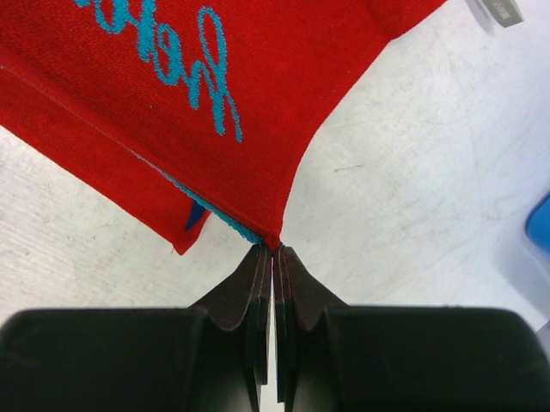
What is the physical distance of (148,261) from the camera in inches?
9.29

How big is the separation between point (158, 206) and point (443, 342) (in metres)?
0.20

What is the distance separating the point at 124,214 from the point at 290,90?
0.427 ft

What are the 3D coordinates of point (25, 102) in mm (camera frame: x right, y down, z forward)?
(-127, -53, 172)

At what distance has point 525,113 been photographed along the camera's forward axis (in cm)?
27.5

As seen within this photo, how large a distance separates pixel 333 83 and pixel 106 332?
203 mm

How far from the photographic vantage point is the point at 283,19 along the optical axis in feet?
0.60

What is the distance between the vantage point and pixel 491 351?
0.098 feet

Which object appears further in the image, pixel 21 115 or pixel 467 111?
pixel 467 111

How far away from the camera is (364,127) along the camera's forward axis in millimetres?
240

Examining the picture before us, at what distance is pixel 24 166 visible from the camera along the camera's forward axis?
190mm

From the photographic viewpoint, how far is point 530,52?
0.25 metres

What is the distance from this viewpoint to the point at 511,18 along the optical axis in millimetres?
232

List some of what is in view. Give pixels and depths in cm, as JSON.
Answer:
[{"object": "red towel", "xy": [216, 102], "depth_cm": 16.5}]

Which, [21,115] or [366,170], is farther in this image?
[366,170]

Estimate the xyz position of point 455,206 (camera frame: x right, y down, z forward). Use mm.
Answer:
(160, 1, 296)

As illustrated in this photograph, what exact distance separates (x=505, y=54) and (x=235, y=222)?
245 mm

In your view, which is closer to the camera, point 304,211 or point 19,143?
point 19,143
